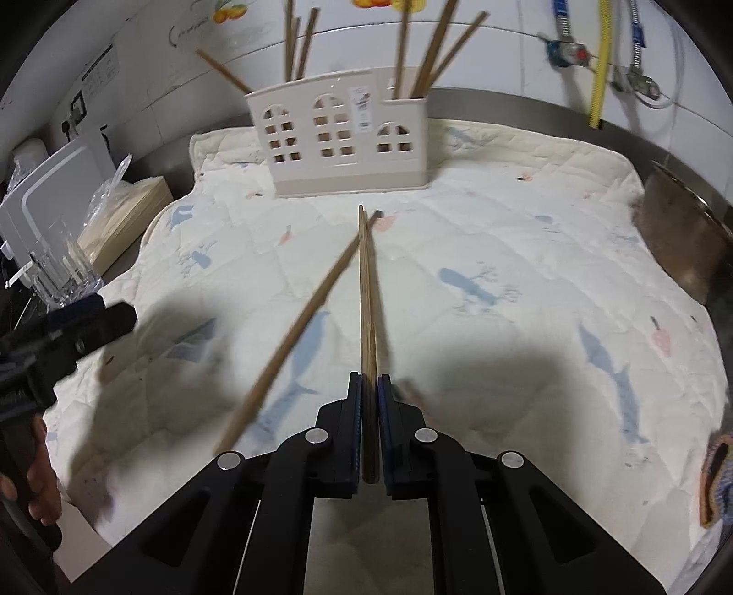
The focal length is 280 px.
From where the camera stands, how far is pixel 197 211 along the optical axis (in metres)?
0.337

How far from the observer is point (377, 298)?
192 mm

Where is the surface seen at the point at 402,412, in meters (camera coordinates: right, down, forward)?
(0.012, 0.034, 0.089)

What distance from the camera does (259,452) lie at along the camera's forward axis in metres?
0.127

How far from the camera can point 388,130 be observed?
9.70 inches

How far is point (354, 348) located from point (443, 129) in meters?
0.328

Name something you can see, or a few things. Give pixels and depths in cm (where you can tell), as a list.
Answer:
- metal pot [686, 247]
- quilted cloth [503, 256]: 20.7 cm
- beige utensil holder [343, 142]: 26.0 cm
- glass mug [59, 274]
- white board [51, 206]

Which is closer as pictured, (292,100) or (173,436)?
(173,436)

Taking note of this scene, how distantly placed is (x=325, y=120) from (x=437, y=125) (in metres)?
0.167

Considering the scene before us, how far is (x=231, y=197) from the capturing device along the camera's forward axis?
350mm

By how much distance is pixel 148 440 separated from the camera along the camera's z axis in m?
0.132

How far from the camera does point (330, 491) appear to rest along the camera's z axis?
0.061 metres

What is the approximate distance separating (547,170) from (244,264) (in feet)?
1.323

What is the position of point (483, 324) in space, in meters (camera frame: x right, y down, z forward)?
(0.074, 0.008, 0.167)

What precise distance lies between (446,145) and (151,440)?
44.7 centimetres

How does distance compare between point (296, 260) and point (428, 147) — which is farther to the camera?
point (428, 147)

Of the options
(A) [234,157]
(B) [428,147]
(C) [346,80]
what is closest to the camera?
(C) [346,80]

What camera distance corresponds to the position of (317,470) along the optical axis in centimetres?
6.5
